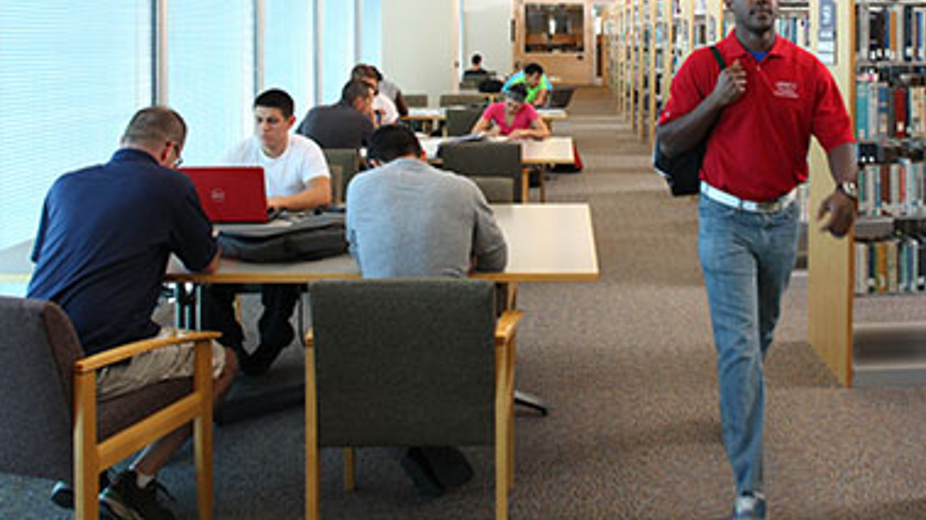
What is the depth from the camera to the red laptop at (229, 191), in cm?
375.8
